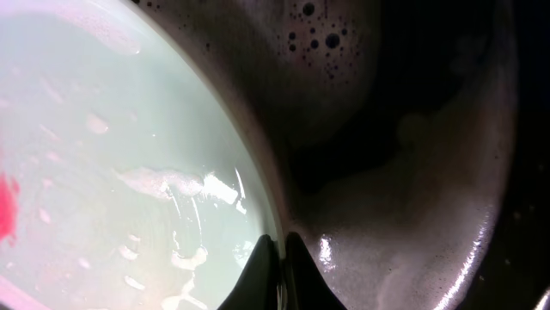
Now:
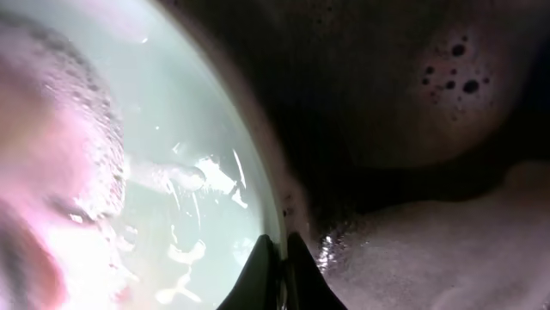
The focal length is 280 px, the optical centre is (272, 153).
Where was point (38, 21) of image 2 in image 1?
out of view
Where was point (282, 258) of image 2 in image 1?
on the gripper
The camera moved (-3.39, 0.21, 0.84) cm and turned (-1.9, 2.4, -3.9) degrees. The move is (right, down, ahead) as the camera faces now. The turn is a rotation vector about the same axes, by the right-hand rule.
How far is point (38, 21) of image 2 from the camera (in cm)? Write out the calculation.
In image 1: out of view, so can't triangulate
Estimated depth ≈ 8.6 cm
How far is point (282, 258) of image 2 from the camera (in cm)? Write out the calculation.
In image 1: it moves with the camera, so can't triangulate
Estimated depth ≈ 7.6 cm
